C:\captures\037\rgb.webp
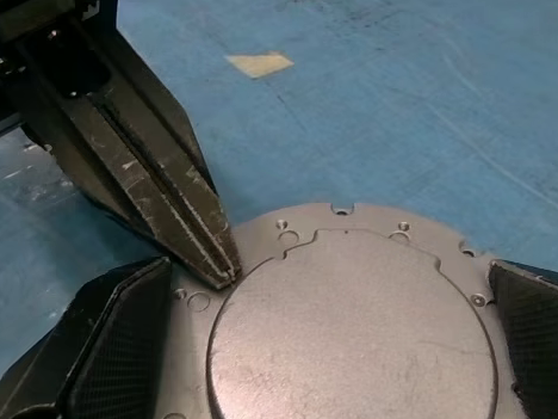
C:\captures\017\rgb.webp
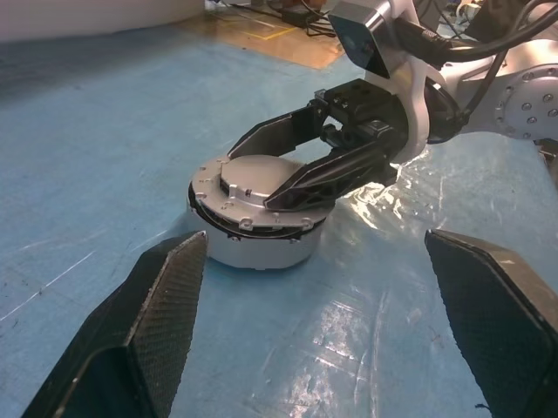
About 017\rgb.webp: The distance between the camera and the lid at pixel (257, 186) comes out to 20 centimetres.
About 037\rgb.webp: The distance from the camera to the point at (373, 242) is 10 centimetres.
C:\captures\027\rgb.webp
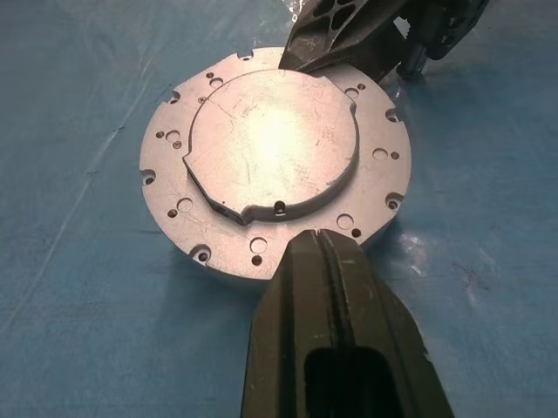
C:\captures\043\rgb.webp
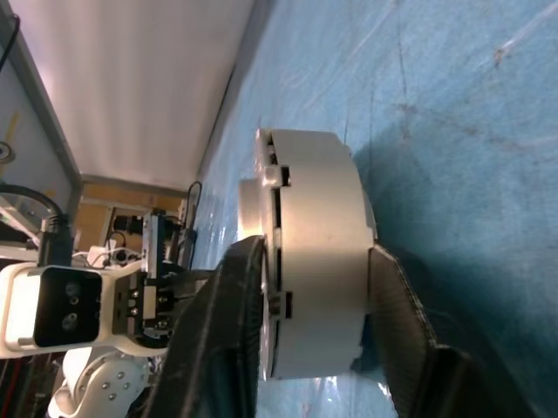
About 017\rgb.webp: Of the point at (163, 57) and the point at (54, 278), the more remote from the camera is the point at (163, 57).
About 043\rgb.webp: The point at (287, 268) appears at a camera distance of 9 centimetres.
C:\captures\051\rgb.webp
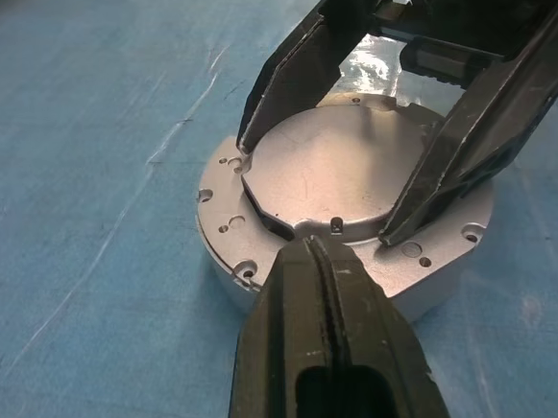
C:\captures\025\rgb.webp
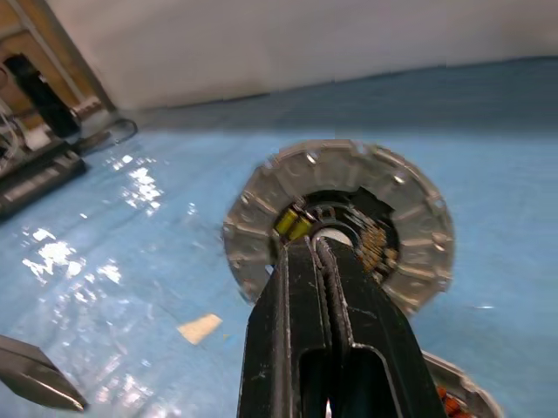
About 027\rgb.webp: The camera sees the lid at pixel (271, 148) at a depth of 11 centimetres.
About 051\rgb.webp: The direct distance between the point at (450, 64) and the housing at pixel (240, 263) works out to 10 centimetres.
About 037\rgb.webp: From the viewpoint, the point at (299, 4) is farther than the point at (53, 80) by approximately 18 centimetres.
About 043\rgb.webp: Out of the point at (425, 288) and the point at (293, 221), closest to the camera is the point at (425, 288).
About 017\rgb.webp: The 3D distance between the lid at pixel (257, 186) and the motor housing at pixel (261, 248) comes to 4 centimetres.
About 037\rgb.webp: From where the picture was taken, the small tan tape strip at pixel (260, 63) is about 24 centimetres away.
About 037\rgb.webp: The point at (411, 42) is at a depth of 25 centimetres.
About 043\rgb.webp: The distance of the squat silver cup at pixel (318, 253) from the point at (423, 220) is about 4 centimetres.
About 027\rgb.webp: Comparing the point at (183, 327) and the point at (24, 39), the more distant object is the point at (24, 39).
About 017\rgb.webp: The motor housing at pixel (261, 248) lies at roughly 20 centimetres from the camera.
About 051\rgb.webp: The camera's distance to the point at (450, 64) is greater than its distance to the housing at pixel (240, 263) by 2 centimetres.
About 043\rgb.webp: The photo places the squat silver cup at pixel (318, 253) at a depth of 9 centimetres.
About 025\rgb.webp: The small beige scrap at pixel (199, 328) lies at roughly 25 centimetres from the camera.
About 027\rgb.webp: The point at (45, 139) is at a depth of 20 centimetres.
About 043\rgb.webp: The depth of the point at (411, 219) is 11 centimetres.
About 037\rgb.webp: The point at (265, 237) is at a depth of 10 centimetres.
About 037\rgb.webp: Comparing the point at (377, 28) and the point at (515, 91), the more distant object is the point at (377, 28).
